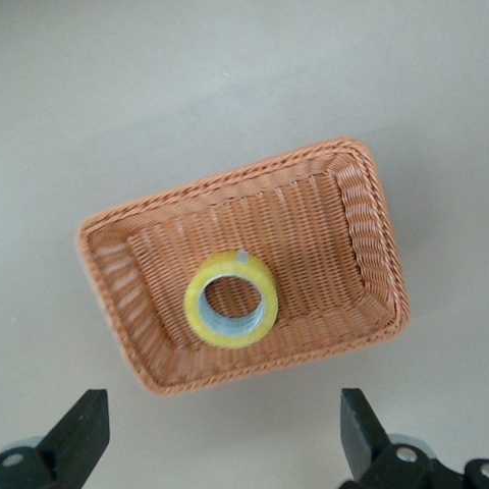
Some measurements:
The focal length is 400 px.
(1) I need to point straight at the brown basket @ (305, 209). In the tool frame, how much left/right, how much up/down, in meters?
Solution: 0.077m to the right, then 0.082m up
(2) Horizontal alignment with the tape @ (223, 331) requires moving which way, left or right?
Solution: left
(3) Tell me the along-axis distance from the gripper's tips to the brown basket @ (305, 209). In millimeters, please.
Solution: approx. 336mm
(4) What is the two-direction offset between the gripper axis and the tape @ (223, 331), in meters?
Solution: 0.024m to the left, then 0.069m down
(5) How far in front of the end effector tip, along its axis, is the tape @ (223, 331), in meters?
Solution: approx. 0.324m
